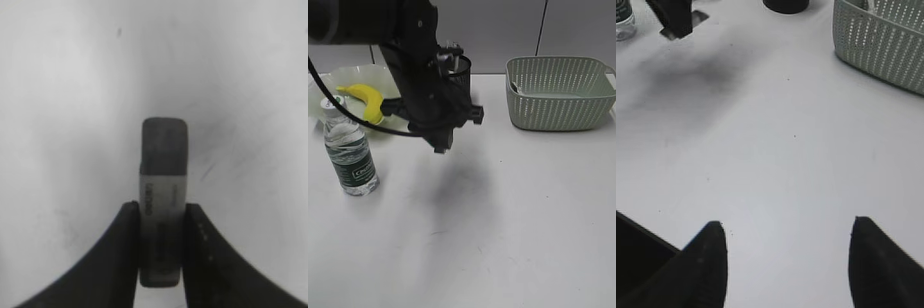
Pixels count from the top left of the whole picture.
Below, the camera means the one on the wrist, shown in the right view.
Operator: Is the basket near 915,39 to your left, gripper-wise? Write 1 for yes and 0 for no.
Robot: 0
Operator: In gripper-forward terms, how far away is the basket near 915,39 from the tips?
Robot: The basket near 915,39 lies ahead of the gripper tips, along the gripper axis, by 36.0cm.
